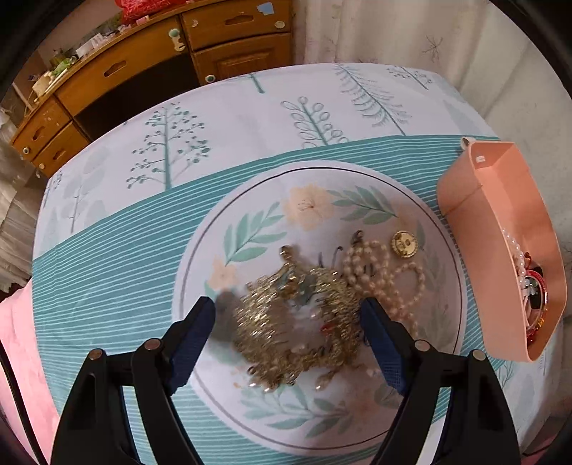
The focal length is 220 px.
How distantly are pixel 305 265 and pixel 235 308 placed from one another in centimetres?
4.9

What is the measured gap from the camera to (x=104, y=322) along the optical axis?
117 mm

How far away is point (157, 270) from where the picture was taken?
0.130m

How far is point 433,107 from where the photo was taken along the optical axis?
181mm

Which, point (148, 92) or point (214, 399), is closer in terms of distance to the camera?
point (214, 399)

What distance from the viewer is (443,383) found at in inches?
2.14

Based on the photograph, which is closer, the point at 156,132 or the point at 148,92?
the point at 156,132

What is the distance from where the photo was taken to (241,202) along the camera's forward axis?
0.143m

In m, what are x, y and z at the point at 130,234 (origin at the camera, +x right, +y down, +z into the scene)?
(-0.117, -0.006, 0.138)

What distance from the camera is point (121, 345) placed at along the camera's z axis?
0.369 feet

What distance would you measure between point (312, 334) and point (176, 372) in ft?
0.253

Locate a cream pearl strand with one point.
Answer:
(386, 279)

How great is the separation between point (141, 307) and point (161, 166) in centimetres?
11.3

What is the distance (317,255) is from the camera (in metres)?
0.131

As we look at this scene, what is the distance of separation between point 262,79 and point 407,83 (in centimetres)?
18.4

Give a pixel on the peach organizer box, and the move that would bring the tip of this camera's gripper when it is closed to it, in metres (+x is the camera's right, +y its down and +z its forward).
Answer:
(464, 193), offset (0.121, -0.068, -0.022)

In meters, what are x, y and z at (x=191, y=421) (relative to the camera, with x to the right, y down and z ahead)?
(-0.060, 0.116, 0.098)

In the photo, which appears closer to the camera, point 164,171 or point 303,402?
point 303,402

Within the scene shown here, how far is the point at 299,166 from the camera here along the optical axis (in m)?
0.151

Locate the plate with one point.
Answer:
(250, 200)
